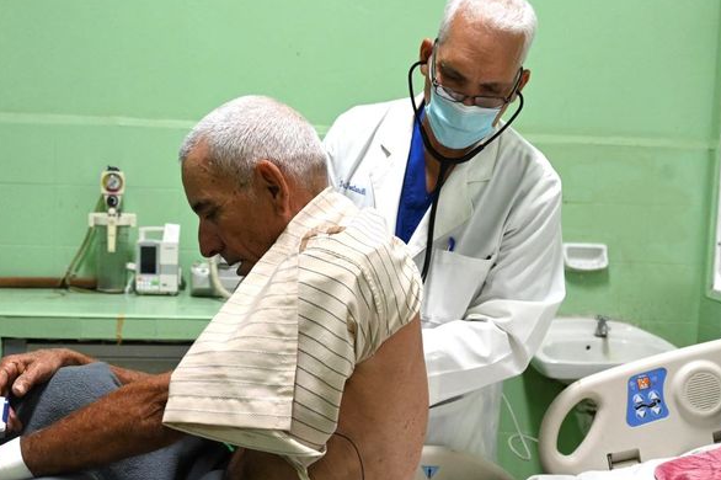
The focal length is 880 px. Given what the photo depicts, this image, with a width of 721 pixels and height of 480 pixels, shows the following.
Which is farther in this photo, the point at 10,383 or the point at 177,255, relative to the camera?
the point at 177,255

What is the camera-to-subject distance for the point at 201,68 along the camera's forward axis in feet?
10.3

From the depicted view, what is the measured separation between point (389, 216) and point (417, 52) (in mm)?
1392

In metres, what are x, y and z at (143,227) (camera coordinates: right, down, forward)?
(-0.77, -0.04, 3.12)

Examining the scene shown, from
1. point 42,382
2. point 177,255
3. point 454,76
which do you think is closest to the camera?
point 42,382

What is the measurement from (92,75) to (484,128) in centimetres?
178

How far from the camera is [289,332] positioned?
44.3 inches

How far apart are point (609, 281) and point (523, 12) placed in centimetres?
179

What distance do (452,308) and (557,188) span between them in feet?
1.20

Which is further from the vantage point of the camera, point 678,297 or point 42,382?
point 678,297

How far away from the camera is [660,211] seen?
132 inches

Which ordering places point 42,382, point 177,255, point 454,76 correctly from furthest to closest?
point 177,255 > point 454,76 > point 42,382

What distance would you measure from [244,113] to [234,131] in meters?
0.04

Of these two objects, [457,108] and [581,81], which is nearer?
[457,108]

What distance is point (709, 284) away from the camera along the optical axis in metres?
3.33

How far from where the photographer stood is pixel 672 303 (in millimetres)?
3364

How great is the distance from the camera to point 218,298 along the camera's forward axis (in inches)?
119

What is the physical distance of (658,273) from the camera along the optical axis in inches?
132

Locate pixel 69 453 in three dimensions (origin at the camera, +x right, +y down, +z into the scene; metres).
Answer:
(-0.40, 0.29, 1.21)

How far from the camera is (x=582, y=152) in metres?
3.30

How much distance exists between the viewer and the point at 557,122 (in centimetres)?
331

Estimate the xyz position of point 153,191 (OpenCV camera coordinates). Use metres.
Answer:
(-0.74, -0.17, 3.15)

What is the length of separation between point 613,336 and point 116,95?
6.54 feet
